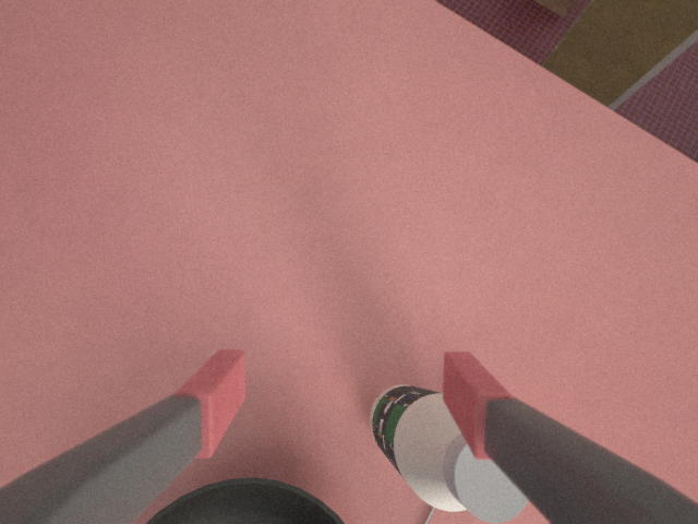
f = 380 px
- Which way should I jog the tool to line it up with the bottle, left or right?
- right
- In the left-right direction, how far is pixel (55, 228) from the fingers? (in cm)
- 22.4 cm to the left
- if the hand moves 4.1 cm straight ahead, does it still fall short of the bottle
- nope
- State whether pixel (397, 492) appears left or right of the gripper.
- right
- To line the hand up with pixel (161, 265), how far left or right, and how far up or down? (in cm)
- 14.2 cm to the left, 1.8 cm up
